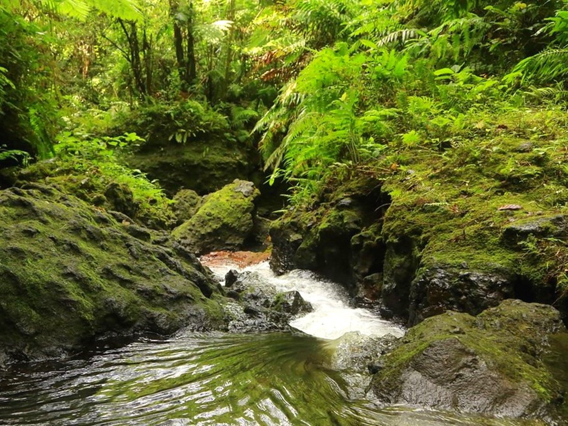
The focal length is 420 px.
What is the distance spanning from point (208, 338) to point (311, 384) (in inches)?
48.8

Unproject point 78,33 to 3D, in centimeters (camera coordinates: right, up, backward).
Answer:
(-638, 558, -1308)

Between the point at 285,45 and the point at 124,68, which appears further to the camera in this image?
the point at 124,68

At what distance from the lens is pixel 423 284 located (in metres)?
3.26

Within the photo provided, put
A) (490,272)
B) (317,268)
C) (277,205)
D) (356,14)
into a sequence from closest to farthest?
(490,272)
(317,268)
(356,14)
(277,205)

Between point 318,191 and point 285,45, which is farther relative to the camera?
point 285,45

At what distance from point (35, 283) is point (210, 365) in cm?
139

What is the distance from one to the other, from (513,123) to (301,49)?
5857 millimetres

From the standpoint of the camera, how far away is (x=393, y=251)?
4144 mm

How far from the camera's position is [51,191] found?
14.3 ft

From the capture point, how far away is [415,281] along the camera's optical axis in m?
3.36

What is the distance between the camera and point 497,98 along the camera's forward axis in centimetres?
565

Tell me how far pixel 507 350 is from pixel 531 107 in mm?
4172

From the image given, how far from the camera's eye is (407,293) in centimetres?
398

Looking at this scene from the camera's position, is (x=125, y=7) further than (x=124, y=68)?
No

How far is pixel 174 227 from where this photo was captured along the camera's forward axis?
9517 mm

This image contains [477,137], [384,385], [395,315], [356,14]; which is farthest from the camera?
[356,14]

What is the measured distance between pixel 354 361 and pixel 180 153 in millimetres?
9927

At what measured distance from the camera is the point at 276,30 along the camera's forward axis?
35.4 feet

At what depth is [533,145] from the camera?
13.7 ft

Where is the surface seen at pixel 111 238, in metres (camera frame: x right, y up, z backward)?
(-1.63, -0.24, -3.96)

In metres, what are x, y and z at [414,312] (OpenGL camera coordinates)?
(1.05, -0.80, -3.38)

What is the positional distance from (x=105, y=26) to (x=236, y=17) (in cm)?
422
